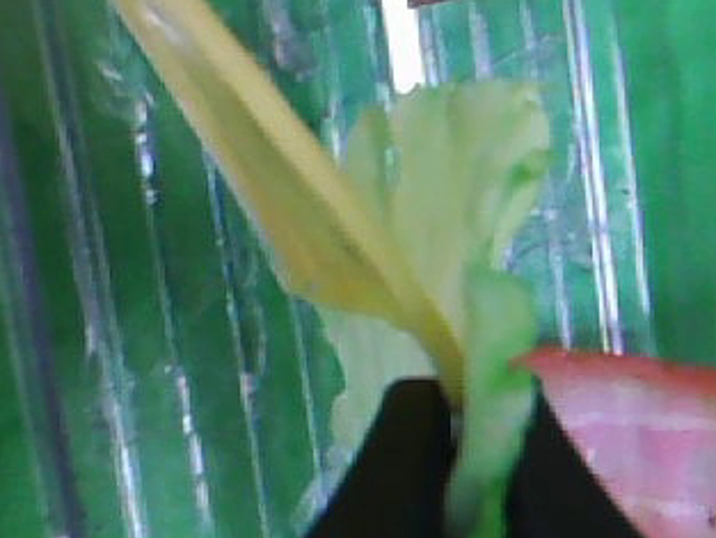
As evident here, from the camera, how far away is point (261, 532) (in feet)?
0.676

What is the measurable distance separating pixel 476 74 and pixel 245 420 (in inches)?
2.98

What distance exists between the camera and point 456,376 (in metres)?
0.110

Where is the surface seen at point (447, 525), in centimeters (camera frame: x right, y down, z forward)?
(0.7, 2.1, 9.6)

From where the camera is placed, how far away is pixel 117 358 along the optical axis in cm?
19.2

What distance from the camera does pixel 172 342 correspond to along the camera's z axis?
19.5 cm

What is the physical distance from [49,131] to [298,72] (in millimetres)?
42

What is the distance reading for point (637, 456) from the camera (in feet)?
0.730

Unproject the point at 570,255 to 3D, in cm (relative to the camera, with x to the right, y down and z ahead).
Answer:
(4.3, -0.3, 22.5)

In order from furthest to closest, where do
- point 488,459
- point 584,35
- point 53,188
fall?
point 584,35, point 53,188, point 488,459

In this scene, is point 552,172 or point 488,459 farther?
point 552,172

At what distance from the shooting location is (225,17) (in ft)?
0.623

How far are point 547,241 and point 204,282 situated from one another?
69mm

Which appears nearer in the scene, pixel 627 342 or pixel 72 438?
pixel 72 438

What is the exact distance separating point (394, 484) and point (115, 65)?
111 mm

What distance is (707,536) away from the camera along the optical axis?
219 mm

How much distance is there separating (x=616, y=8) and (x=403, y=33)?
49mm

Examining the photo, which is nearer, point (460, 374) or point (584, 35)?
point (460, 374)

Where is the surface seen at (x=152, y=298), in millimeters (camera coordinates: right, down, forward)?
(-34, 5, 193)

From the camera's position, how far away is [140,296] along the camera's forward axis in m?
0.192

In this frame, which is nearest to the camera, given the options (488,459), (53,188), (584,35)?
(488,459)

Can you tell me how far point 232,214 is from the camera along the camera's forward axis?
196mm
